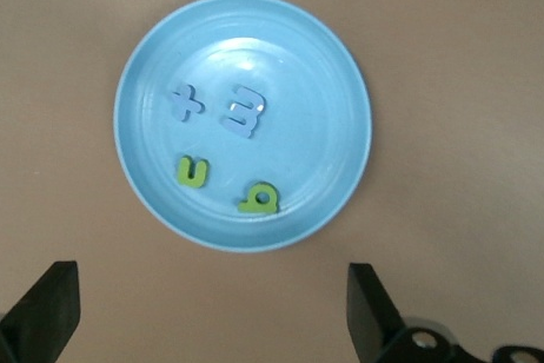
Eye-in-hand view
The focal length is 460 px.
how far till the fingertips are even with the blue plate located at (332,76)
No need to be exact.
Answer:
8 in
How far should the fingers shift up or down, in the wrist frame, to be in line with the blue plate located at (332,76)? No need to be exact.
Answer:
up: 3 in
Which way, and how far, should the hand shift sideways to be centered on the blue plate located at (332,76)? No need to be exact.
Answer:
right: 3 in
